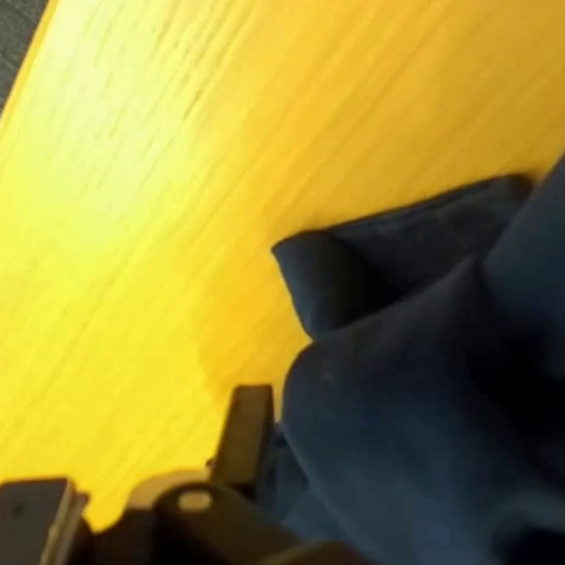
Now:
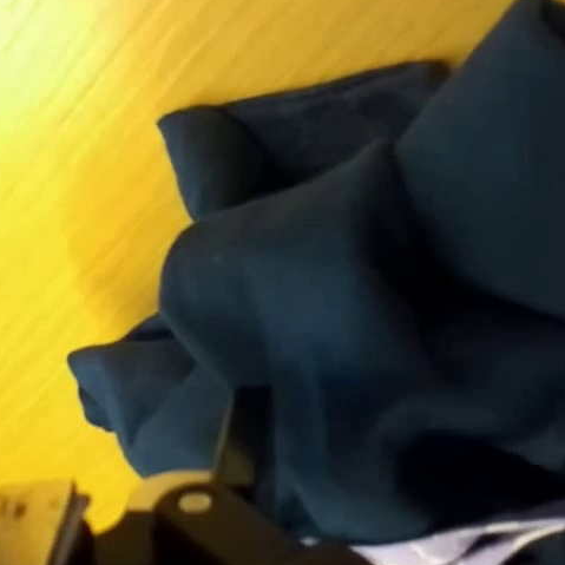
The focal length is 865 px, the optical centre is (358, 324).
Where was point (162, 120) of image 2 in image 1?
[275, 247]
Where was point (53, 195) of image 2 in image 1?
[184, 308]
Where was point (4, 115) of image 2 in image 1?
[140, 241]
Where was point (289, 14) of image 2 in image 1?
[391, 141]
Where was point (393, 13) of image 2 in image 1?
[485, 133]
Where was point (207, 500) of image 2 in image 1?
on the gripper
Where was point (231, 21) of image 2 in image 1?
[339, 150]
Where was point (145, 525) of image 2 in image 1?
on the gripper
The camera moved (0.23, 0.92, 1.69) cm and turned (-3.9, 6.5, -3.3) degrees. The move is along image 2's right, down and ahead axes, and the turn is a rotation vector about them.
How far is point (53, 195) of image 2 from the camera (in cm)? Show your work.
Match in image 1: (184, 308)
Lens distortion: small
Corrected for the turn = (184, 308) rotated by (3.9, -6.5, 3.3) degrees = (81, 234)
Parallax in y = 234 - 195 = 39 px
Pixels from centre = 234 - 324 = -90 px
Depth = (focal length * move down - pixels from centre * move ahead) / parallax = (865 * 0.92 - (-90) * 1.69) / 39 = (795.8 - (-152.1)) / 39 = 947.9 / 39 = 24.3 cm
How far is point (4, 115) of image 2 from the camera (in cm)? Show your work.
Match in image 1: (140, 241)
Lens distortion: small
Corrected for the turn = (140, 241) rotated by (3.9, -6.5, 3.3) degrees = (37, 161)
Parallax in y = 161 - 115 = 46 px
Pixels from centre = 161 - 324 = -163 px
Depth = (focal length * move down - pixels from centre * move ahead) / parallax = (865 * 0.92 - (-163) * 1.69) / 46 = (795.8 - (-275.47)) / 46 = 1071.27 / 46 = 23.3 cm
